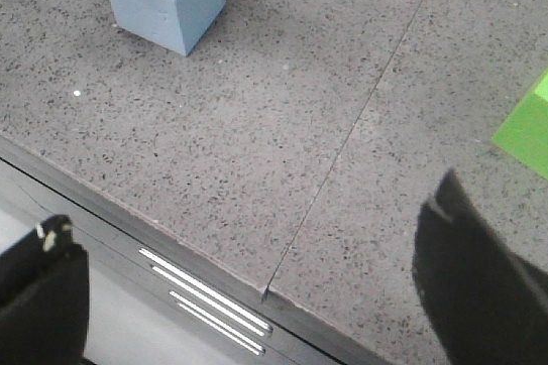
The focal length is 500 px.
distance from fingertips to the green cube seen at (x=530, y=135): 10in.
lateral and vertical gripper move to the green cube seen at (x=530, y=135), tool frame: Right: 7in and down: 2in.
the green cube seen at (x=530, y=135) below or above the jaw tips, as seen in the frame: Above.
